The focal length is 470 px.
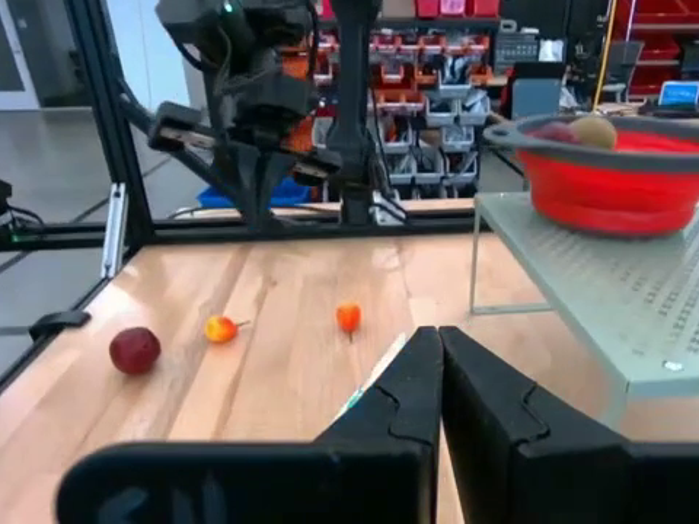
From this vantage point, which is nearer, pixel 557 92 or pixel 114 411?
pixel 114 411

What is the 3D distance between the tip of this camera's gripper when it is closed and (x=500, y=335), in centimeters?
45.6

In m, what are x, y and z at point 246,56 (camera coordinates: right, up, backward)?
(-0.096, 0.195, -0.454)

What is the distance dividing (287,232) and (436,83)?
1.764 m

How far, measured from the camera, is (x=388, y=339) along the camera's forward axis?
535 mm

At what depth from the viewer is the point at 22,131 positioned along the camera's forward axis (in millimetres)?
4819

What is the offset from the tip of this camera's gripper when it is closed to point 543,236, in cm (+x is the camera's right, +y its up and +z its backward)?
(15.2, 4.2, -29.4)

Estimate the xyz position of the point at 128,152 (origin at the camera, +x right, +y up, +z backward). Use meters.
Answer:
(-0.338, 0.169, -0.750)

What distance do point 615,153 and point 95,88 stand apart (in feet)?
2.280

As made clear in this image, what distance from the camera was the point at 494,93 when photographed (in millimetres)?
2395

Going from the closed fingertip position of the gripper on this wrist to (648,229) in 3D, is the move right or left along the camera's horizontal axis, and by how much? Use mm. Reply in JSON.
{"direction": "right", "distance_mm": 227}

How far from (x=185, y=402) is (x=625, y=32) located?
5246 millimetres

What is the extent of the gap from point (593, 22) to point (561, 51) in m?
0.383

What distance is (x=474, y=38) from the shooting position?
86.89 inches

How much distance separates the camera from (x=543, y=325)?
0.545m

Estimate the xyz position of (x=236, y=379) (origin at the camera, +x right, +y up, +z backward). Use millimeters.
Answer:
(-114, -119, -488)

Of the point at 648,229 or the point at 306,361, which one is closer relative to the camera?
the point at 648,229

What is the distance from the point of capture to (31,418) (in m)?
0.455

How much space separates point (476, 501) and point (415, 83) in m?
2.434

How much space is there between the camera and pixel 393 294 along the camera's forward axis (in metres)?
0.627

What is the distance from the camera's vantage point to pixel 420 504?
35mm

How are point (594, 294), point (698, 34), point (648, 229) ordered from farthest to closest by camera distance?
1. point (698, 34)
2. point (648, 229)
3. point (594, 294)

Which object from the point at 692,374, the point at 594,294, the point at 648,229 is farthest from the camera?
the point at 648,229

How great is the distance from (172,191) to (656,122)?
3718 mm

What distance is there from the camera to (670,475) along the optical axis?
32 millimetres

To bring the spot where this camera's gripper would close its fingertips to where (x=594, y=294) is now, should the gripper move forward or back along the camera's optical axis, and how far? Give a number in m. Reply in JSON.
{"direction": "forward", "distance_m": 0.201}

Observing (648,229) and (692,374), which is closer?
(692,374)
